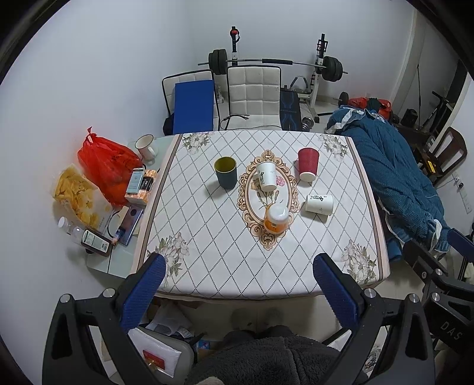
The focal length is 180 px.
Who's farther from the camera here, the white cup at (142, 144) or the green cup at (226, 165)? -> It's the white cup.
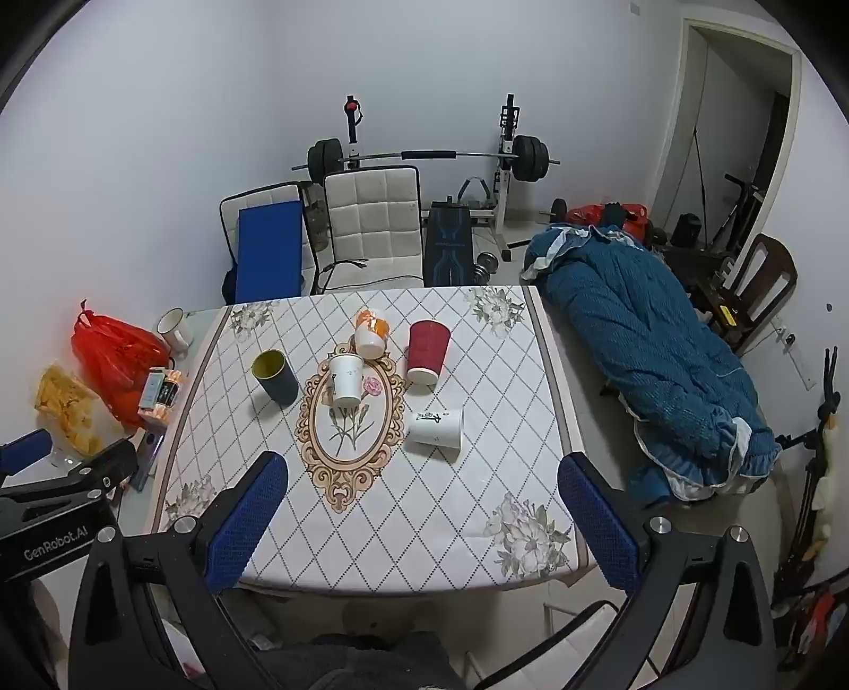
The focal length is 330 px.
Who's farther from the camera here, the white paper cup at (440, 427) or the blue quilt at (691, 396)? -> It's the blue quilt.
